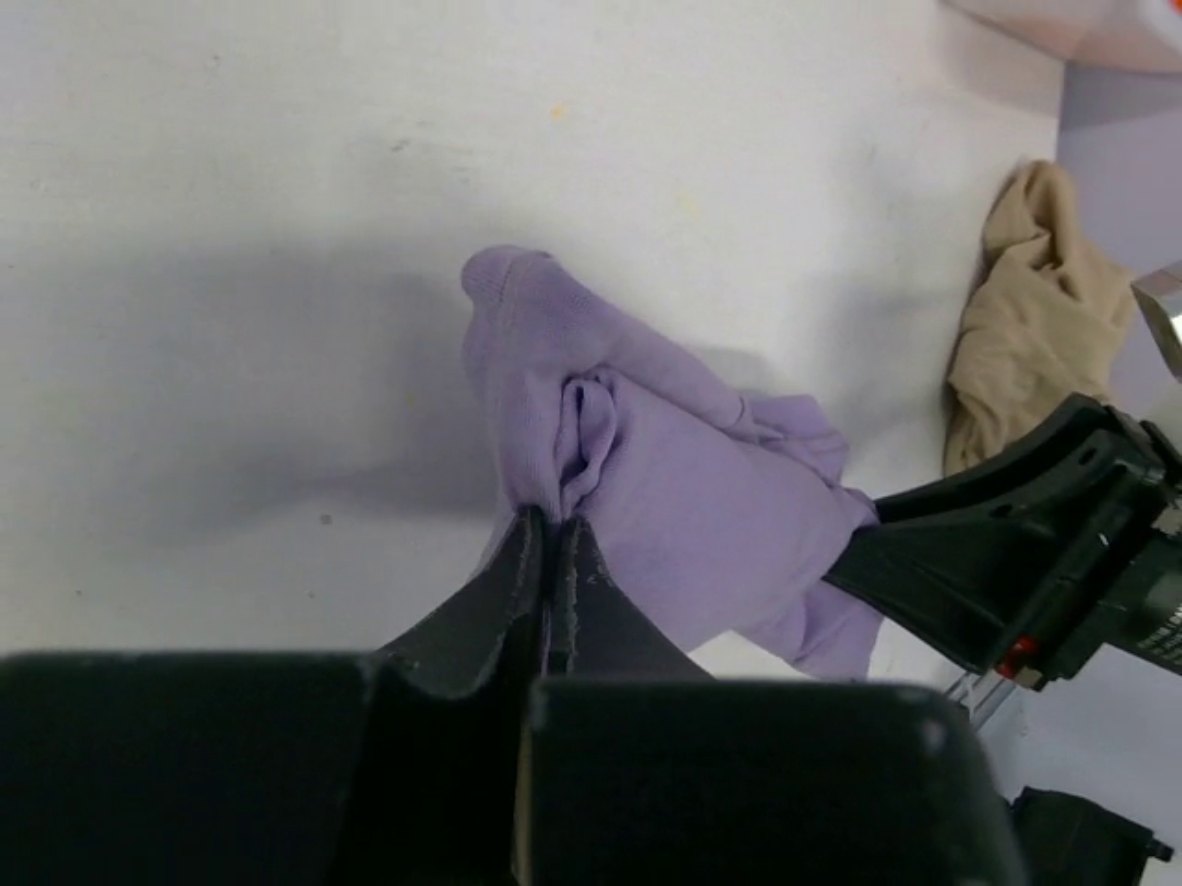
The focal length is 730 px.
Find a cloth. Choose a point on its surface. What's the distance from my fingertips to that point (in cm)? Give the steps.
Where the fingertips would meet: pixel (559, 533), depth ≈ 14.9 cm
Cloth: pixel (1044, 323), depth ≈ 46.4 cm
Forward = object depth - fingertip depth = 46.4 - 14.9 = 31.5 cm
Right of the fingertips ≈ 30.2 cm
Down from the fingertips ≈ -9.8 cm
Distance = √(forward² + right² + down²) = √(31.5² + 30.2² + (-9.8)²) = 44.7 cm
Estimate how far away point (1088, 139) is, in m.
0.608
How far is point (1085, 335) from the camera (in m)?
0.464
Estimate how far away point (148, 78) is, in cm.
16.6
